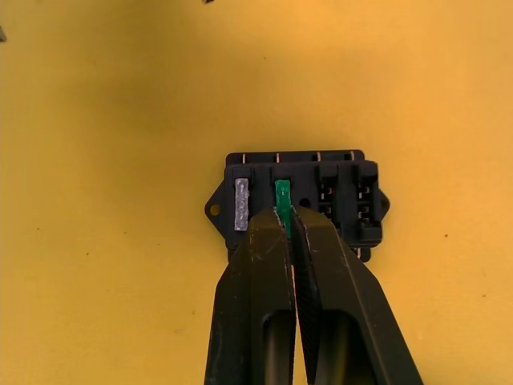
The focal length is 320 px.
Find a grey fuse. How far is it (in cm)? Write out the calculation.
Location: (240, 204)
Endpoints: (241, 231), (242, 178)
Size in pixels = √((242 - 241)² + (231 - 178)²) = 53 px
Real size ≈ 2.1 cm
Depth = focal length · real size / size in pixels = 320 · 2.1 / 53 = 12.7 cm
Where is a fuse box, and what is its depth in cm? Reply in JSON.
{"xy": [336, 196], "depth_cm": 12.6}
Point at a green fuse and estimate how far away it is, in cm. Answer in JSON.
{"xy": [281, 195], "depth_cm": 10.6}
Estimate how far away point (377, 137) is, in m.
0.152
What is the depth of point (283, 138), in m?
0.153
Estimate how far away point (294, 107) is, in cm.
15.4
